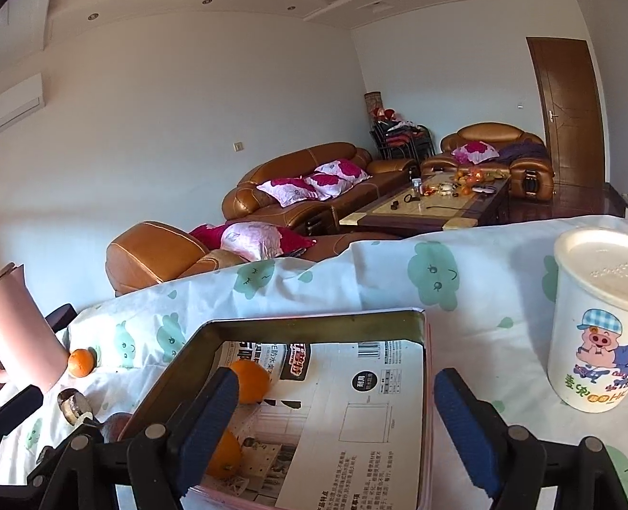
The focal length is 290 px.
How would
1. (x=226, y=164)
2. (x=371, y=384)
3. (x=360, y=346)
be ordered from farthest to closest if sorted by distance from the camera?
1. (x=226, y=164)
2. (x=360, y=346)
3. (x=371, y=384)

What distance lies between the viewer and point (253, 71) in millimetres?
2793

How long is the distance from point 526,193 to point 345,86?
9.416ft

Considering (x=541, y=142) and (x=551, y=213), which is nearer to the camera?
(x=551, y=213)

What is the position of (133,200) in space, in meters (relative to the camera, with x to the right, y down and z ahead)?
(-1.511, -0.497, 2.101)

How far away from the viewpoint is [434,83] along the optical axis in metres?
3.439

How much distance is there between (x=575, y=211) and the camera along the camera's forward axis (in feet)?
6.996

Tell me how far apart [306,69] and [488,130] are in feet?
7.974

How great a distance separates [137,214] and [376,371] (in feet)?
8.231

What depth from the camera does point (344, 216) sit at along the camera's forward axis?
7.881 feet

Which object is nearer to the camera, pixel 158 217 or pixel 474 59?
pixel 158 217

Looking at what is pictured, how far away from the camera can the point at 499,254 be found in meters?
0.218

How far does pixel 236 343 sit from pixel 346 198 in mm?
2347

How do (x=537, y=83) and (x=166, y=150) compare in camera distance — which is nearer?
(x=166, y=150)

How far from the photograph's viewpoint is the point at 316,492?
129 mm

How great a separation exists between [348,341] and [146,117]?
8.957 ft

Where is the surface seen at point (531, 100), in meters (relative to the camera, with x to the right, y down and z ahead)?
(2.767, -2.185, 2.684)

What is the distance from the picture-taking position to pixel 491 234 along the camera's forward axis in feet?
0.772

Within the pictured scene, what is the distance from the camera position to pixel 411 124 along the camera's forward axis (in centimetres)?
371.4

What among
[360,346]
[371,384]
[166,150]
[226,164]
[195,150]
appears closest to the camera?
[371,384]

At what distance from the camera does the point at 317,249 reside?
1.540 m

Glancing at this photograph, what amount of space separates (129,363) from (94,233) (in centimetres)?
221.6

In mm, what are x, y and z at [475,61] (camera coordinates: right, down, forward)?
(2095, -2759, 2919)
